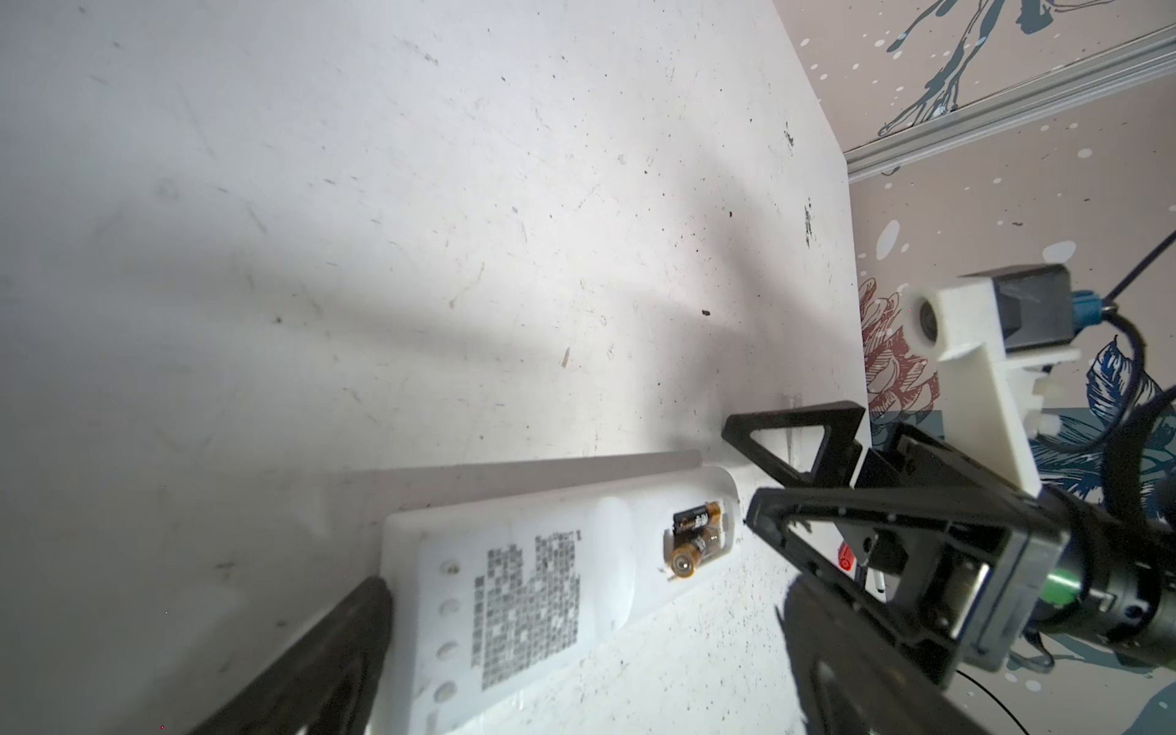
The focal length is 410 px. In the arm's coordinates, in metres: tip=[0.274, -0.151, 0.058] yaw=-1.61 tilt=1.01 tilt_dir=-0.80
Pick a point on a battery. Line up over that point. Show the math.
Battery: at (700, 516)
Spot straight below the gripper: (500, 571)
Error right in the image ~ 0.109 m
Error up in the image ~ 0.001 m
Image right, in the arm's axes = (cos(yaw), sin(yaw)) = (cos(-1.61), sin(-1.61)) = (-0.039, -0.999)
Image up, in the arm's axes = (-sin(yaw), cos(yaw)) = (0.999, -0.039)
Move = error right * image right + error up * image up = 0.109 * (-0.039, -0.999) + 0.001 * (0.999, -0.039) = (-0.003, -0.109) m
Goal = tip + move = (0.274, -0.151) + (-0.003, -0.109) = (0.271, -0.260) m
Length of the move = sqrt((-0.003)**2 + (-0.109)**2) = 0.109 m
Lined up already (within 0.02 m)? 0.109 >= 0.02, so no
